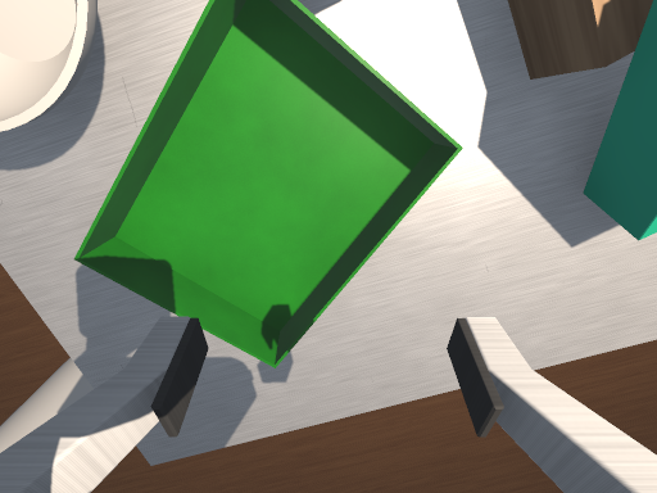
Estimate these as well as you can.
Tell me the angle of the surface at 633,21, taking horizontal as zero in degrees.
0
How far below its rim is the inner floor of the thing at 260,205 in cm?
3.8
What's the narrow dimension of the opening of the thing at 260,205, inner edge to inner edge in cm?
13.7
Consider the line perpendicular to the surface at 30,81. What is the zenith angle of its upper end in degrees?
49
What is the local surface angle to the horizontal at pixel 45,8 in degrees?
0
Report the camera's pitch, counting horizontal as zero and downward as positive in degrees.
68
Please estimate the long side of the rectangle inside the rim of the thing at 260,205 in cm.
17.9
